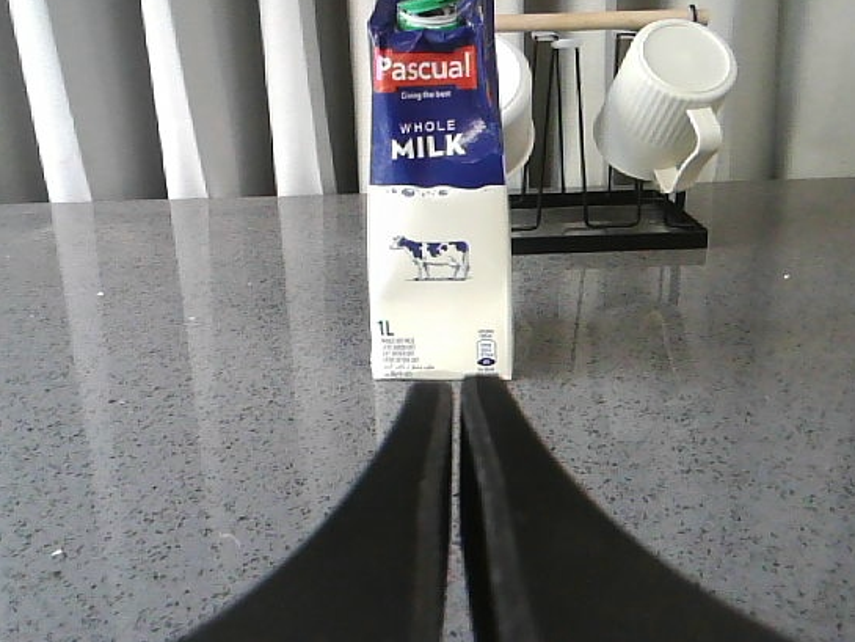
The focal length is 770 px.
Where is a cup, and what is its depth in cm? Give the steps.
Position in the image: (656, 131)
Edge pixels: (635, 178), (707, 28)
Size in the image = √((707 - 635)² + (178 - 28)²) = 166 px
Actual size ≈ 12.0 cm
Depth = focal length · actual size / size in the image = 770 · 12.0 / 166 = 55.7 cm
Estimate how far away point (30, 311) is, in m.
0.519
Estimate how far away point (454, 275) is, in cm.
38.4
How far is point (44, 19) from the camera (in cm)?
70.8
